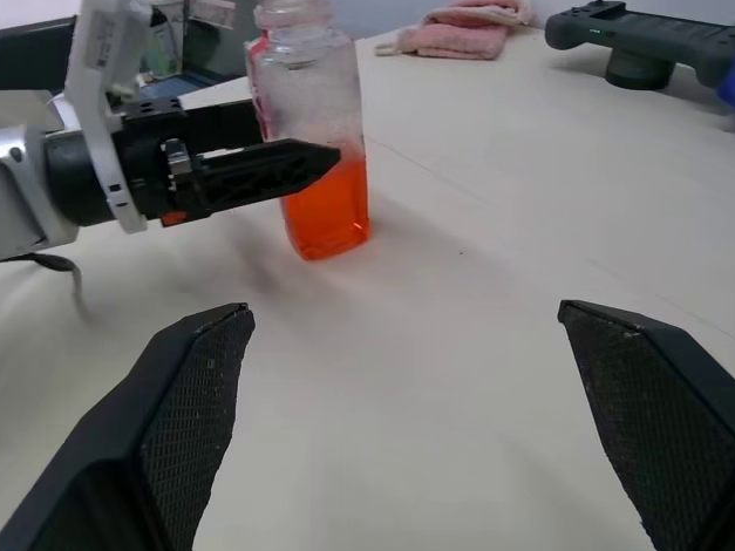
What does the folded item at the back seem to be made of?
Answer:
It seems to be made of soft fabric, like terry cloth.
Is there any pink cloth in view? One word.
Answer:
Yes
Estimate how far the point at 325,301 lies from the little orange-red drink at 328,209 in the physical scene. Answer in cm.
Answer:
5.9cm.
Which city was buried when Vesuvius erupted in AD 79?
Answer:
Pompeii was buried by the eruption, along with nearby towns such as Herculaneum.
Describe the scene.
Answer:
A pale tabletop is seen from between two dark, textured gripper fingers. Another robotic gripper reaches in from the left beside a clear bottle partly filled with orange-red liquid. Pink cloth and a dark tool-like object sit toward the back of the table.
Find the real distance, not the image one, between the point at 424,177 and the point at 176,253. Answer in cm.
Answer:
19.7cm.
